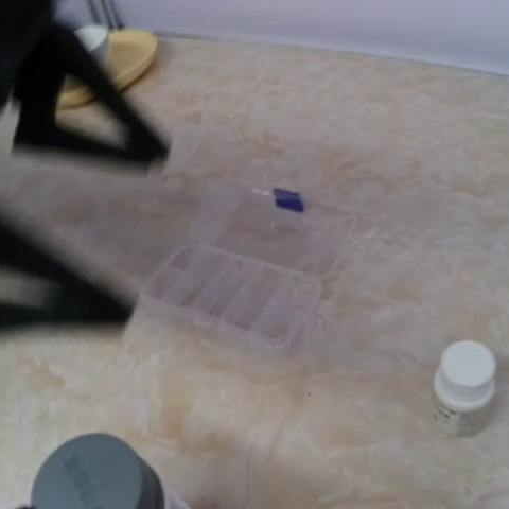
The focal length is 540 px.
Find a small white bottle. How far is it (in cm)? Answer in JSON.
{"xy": [463, 384], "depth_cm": 26.4}
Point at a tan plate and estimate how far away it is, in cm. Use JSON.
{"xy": [132, 47], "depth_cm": 75.3}
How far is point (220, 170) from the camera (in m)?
0.523
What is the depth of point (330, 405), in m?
0.331
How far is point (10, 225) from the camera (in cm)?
15.4
